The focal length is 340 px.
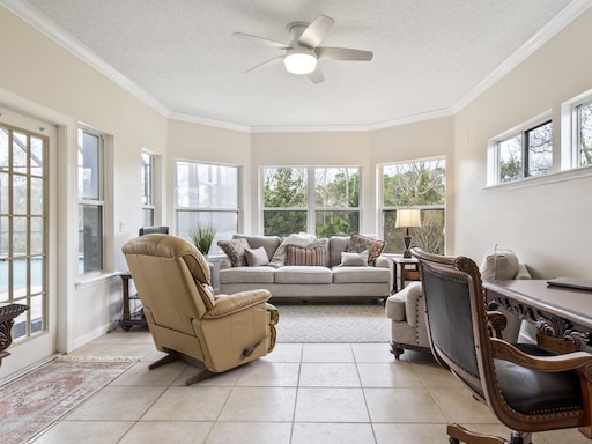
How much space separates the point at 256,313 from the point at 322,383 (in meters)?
0.71

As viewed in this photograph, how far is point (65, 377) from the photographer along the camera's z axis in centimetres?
263

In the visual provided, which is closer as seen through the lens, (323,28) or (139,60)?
(323,28)

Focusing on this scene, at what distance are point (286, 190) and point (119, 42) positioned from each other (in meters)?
3.32

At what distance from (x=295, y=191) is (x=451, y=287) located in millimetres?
4746

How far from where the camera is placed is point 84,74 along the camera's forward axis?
3.38 m

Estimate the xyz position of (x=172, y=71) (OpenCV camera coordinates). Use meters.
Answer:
(-1.32, -1.63, 3.77)

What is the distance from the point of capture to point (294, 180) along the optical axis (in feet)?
19.5

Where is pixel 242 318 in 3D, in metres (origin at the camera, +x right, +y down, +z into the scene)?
(-0.40, 0.73, 2.60)

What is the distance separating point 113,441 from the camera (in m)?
1.86

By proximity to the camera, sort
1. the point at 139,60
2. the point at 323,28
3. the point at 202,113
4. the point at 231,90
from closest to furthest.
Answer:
1. the point at 323,28
2. the point at 139,60
3. the point at 231,90
4. the point at 202,113

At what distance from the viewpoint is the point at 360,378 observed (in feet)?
8.18

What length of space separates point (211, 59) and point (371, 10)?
167cm

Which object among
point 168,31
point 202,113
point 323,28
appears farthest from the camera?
point 202,113

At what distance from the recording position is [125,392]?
2.38 m

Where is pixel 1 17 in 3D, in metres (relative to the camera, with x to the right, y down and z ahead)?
(-2.05, -1.43, 2.51)

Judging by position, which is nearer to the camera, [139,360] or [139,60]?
[139,360]

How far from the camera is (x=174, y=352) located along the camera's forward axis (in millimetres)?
2896

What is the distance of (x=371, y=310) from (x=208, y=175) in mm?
3313

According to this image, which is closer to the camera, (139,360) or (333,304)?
(139,360)

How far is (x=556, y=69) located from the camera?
2.70 meters

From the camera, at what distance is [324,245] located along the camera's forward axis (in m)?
5.36

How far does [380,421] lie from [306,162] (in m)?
4.48
